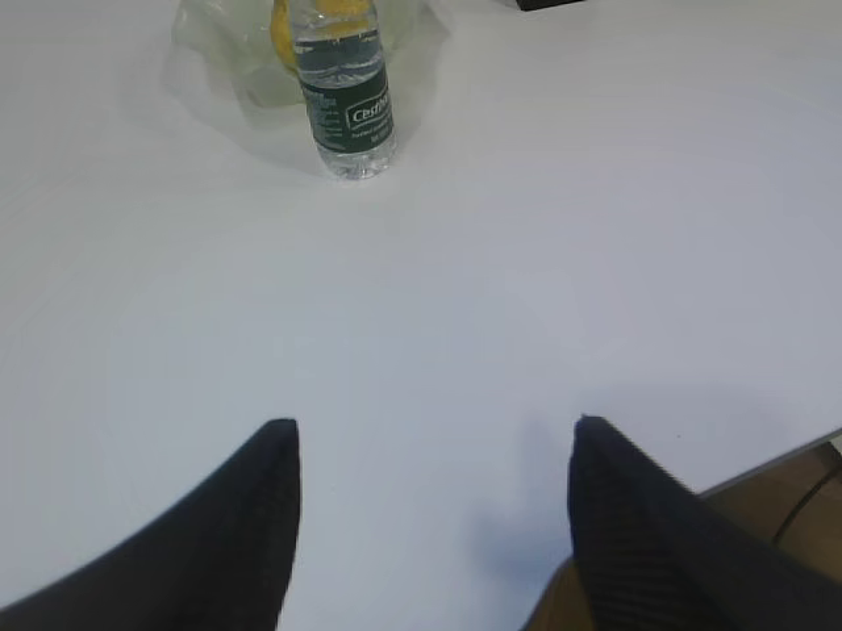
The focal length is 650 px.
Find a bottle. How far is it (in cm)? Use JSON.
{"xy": [340, 62], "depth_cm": 41.7}
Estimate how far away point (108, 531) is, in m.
0.35
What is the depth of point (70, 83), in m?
0.61
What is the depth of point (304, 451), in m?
0.36
